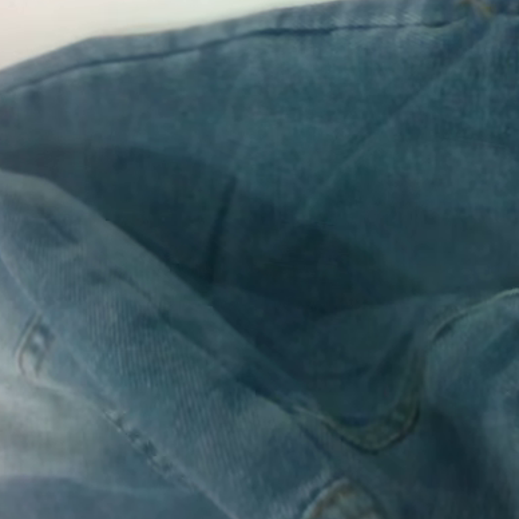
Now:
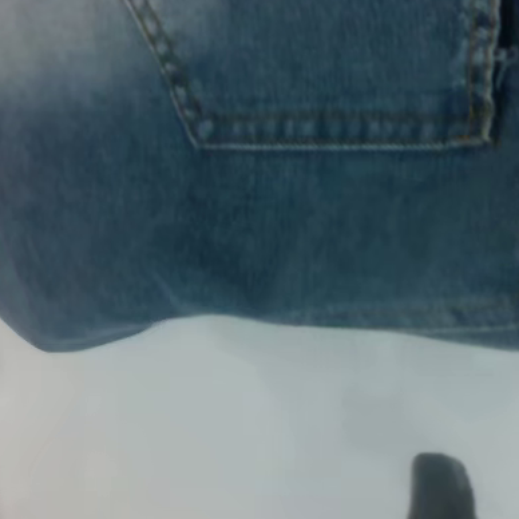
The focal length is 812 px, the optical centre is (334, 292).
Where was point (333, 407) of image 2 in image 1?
out of view
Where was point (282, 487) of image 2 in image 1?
out of view
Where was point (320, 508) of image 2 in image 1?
out of view
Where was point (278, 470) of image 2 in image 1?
out of view
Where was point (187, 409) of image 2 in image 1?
out of view
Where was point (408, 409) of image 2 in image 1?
out of view
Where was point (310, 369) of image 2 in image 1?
out of view
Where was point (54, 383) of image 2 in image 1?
out of view
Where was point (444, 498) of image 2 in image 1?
on the gripper
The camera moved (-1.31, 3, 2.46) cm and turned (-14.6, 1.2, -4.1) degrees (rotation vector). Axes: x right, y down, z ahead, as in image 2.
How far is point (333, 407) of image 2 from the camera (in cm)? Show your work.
In image 1: out of view, so can't triangulate
Depth by eye ~ 31.3 cm
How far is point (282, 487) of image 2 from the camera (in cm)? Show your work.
In image 1: out of view, so can't triangulate
Depth by eye ~ 34.3 cm
